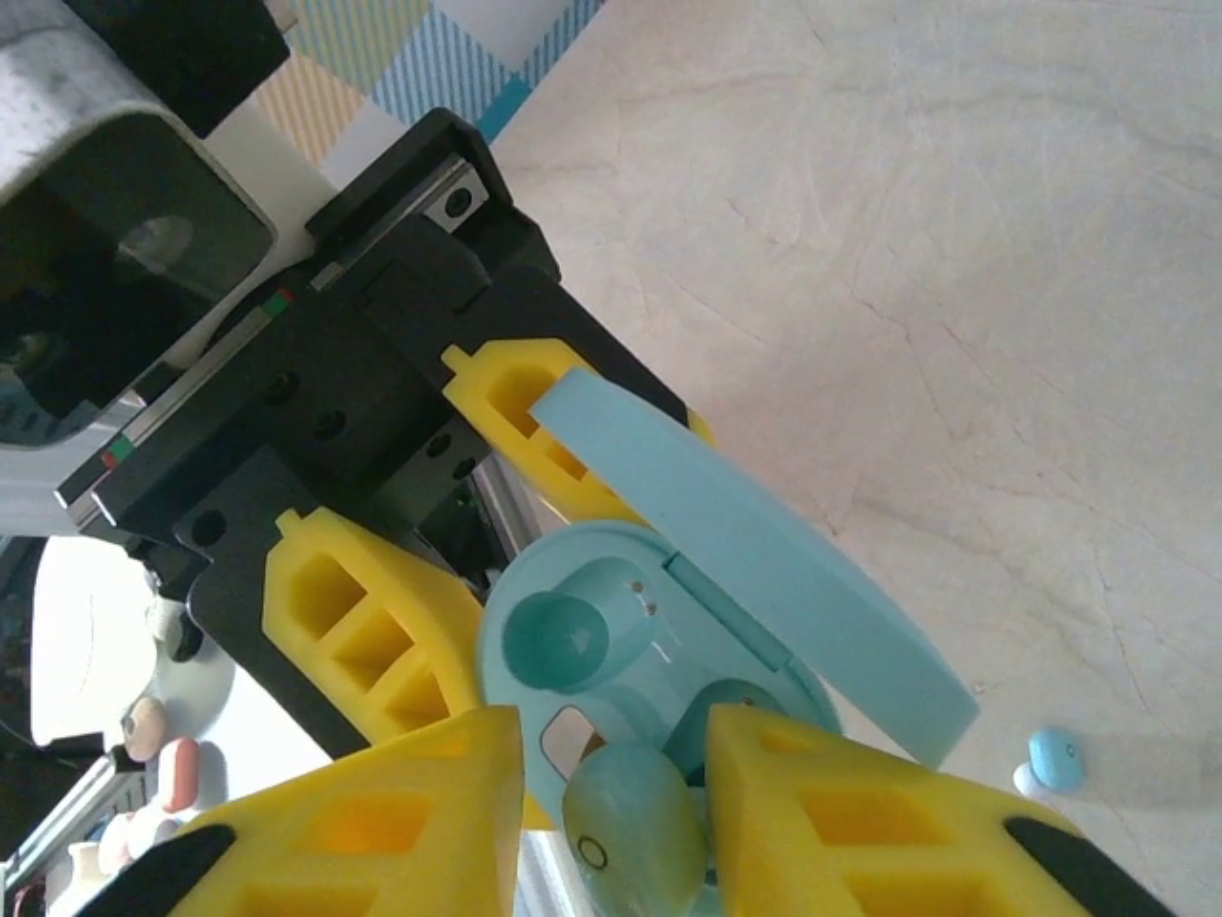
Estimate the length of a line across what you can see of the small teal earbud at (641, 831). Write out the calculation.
Actual span ≈ 1.6 cm
Edge pixels: (573, 853), (697, 815)
Apparent span = √((697 − 573)² + (853 − 815)²) = 130 px
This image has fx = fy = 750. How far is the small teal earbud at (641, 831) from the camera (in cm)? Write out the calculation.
Depth = focal length × actual span ÷ apparent span = 750 × 1.6 ÷ 130 = 9.2 cm
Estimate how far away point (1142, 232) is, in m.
0.301
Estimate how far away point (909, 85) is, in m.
0.380
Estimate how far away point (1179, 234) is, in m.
0.293
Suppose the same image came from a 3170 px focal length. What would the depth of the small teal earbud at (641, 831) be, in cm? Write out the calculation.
Depth = focal length × actual span ÷ apparent span = 3170 × 1.6 ÷ 130 = 39.0 cm
